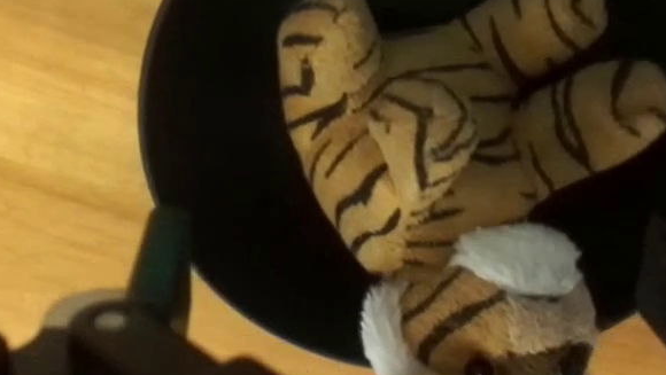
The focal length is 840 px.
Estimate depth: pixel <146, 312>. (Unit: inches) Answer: roughly 4.6 in
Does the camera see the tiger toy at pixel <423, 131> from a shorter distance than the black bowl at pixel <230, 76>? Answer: yes
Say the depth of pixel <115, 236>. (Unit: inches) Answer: roughly 12.3 in
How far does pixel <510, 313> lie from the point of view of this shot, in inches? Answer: roughly 8.1 in
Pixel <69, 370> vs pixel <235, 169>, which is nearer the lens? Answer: pixel <69, 370>
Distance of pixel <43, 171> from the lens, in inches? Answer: roughly 11.7 in
